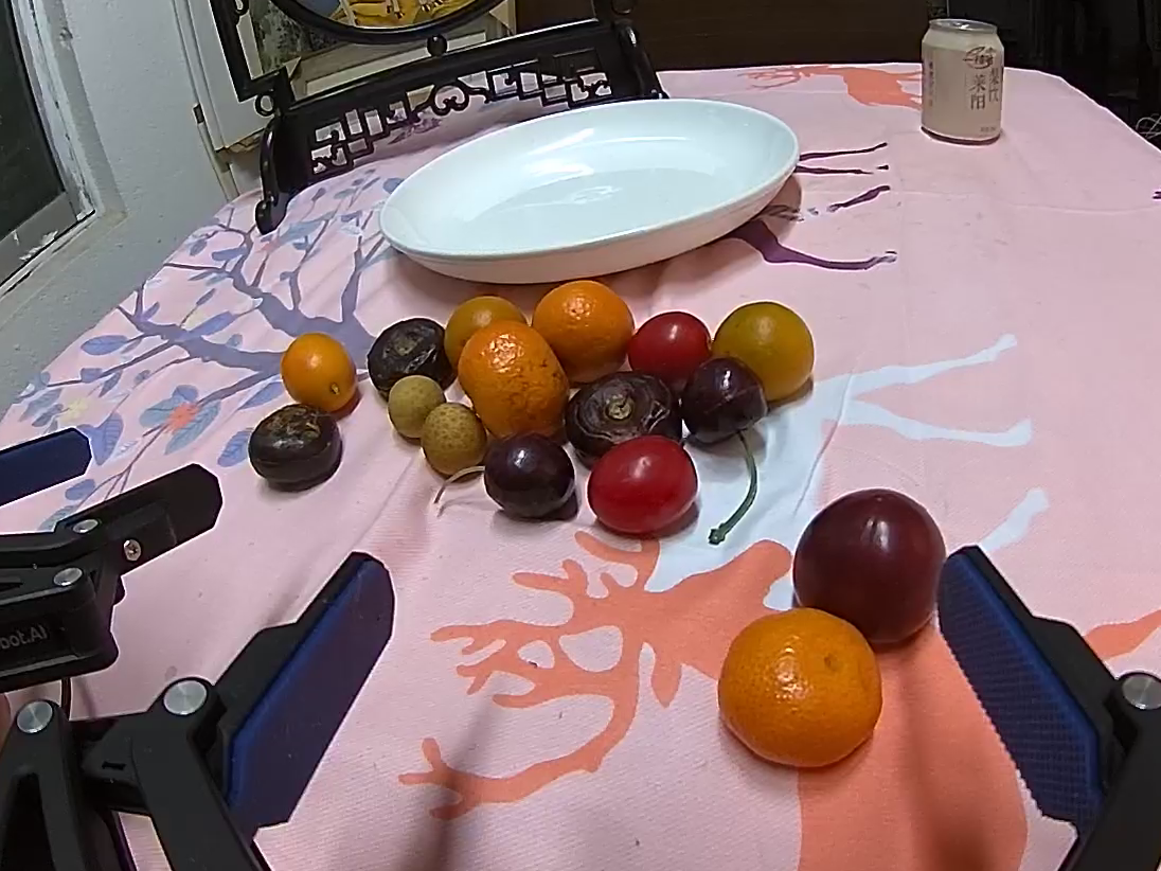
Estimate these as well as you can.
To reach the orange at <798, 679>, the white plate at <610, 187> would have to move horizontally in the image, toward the right.
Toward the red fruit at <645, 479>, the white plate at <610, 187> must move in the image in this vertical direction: down.
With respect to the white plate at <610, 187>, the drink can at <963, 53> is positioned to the right in the frame.
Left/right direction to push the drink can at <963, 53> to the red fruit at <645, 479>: left.
